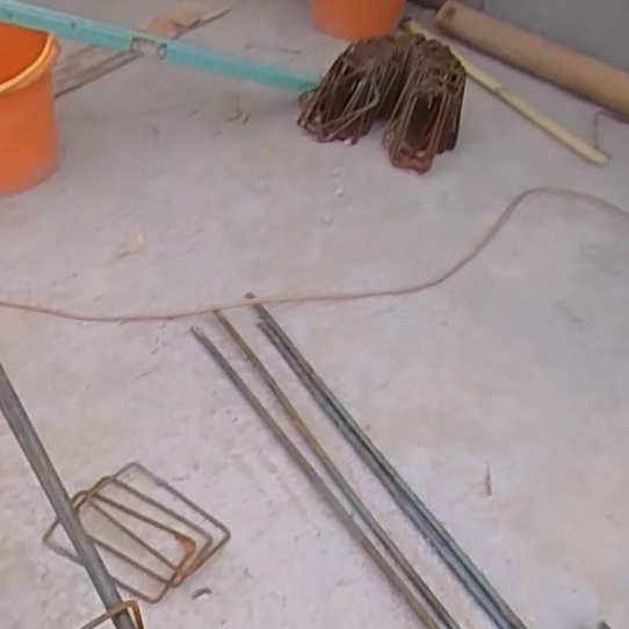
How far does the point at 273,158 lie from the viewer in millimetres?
1267

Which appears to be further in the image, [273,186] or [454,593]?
[273,186]

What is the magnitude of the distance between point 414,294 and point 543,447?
31.8cm

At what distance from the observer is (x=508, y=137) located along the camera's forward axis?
1.38 m

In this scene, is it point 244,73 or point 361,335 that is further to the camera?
point 244,73

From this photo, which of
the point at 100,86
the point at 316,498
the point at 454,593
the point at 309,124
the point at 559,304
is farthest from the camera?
the point at 100,86

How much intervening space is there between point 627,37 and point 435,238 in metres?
0.89

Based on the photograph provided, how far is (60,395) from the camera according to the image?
87.1 centimetres

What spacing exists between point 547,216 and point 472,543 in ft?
2.20

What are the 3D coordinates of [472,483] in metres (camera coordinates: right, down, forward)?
(0.184, 0.197, 0.777)

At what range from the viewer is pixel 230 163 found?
1267mm

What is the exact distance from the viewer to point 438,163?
1.28 meters

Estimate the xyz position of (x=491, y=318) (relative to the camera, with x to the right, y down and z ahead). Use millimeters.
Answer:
(264, 6, 995)

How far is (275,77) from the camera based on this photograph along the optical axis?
4.543 feet

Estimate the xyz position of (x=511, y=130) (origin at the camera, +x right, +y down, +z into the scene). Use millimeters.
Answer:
(410, -384, 1392)

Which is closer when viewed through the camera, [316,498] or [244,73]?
[316,498]

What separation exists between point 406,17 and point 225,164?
764 mm

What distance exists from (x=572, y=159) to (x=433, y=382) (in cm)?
66.1

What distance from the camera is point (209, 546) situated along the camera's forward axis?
69.6 cm

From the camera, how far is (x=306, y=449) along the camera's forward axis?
0.79 meters

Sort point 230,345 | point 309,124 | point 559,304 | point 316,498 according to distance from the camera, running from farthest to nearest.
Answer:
point 309,124, point 559,304, point 230,345, point 316,498

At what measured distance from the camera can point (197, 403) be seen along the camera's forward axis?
83.7cm

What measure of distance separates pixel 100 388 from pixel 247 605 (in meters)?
0.35
